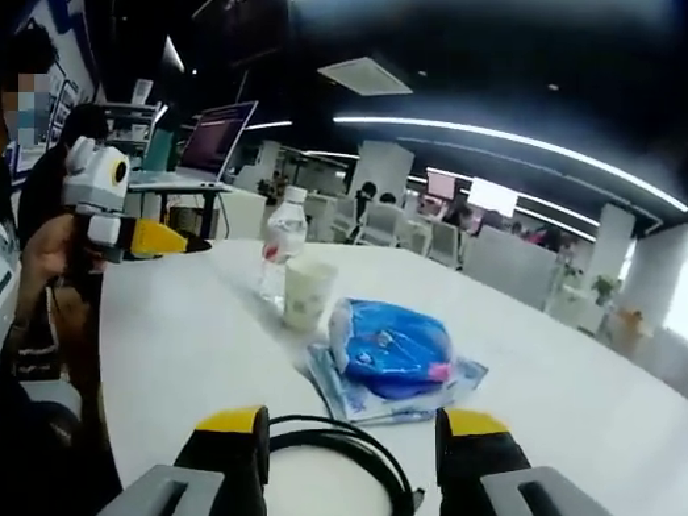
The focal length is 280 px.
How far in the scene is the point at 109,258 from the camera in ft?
0.612

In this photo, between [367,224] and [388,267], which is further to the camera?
[367,224]

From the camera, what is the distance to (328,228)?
13.403ft

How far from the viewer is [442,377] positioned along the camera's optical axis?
0.284 m

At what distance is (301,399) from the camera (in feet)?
0.778

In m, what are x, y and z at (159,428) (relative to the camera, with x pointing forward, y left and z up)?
(0.151, 0.145, -0.127)

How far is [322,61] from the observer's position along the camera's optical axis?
310.9cm

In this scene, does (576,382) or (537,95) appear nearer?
(576,382)

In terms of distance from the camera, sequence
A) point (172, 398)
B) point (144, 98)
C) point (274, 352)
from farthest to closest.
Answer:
point (144, 98), point (274, 352), point (172, 398)

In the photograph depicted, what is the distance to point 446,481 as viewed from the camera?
0.060 m

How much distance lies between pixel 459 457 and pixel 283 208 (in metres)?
0.381

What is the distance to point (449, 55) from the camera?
7.449 ft

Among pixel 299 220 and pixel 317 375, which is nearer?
pixel 317 375

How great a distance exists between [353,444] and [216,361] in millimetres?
161

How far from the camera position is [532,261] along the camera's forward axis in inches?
46.59

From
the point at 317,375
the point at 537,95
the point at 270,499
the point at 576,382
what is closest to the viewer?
the point at 270,499

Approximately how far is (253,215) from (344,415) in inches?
78.43

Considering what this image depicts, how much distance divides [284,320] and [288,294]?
0.042 metres

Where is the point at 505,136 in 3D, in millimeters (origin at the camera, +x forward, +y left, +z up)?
(3406, -2390, 1898)

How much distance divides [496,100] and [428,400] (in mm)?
3837

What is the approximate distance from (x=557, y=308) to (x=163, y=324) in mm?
3136

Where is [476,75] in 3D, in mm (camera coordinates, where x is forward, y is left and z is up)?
(2437, -1483, 2141)

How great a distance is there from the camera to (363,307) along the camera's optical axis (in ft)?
0.973
